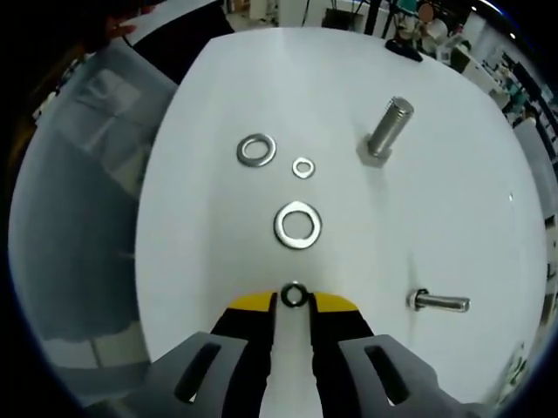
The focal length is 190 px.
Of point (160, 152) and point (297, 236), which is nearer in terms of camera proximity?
point (297, 236)

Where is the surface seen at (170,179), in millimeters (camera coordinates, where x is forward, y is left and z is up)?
(150, 110, 31)

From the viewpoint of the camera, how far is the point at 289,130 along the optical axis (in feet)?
0.530

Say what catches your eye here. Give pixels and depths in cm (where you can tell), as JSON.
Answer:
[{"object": "small washer", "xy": [294, 294], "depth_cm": 12.1}, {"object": "small upright bolt", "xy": [440, 301]}]

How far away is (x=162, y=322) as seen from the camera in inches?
4.40

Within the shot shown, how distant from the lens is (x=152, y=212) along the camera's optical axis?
141mm

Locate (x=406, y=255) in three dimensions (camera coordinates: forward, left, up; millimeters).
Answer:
(126, -99, -35)

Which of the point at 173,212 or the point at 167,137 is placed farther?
the point at 167,137

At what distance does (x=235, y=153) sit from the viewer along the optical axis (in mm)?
155

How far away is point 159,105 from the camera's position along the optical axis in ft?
0.629

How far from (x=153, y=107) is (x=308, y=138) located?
228 mm

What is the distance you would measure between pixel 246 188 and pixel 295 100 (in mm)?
115

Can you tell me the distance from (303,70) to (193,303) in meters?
0.289

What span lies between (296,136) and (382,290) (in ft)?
0.491

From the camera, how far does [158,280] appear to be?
0.403ft

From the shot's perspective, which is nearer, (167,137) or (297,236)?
(297,236)

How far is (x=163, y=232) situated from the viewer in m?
0.135

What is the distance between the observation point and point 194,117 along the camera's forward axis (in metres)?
0.173
